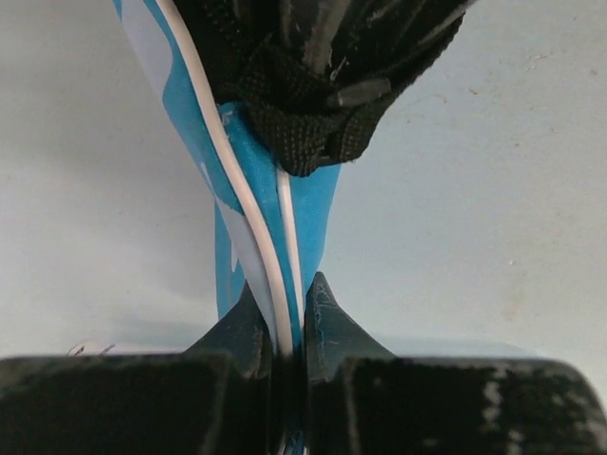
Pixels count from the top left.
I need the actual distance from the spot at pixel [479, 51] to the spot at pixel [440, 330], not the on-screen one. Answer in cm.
18.2 cm
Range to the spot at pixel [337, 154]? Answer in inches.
3.2 in
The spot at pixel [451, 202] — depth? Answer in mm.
267 mm
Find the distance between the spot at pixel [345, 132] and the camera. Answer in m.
0.077 m
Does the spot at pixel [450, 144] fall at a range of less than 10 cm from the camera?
no
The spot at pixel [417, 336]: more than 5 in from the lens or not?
yes
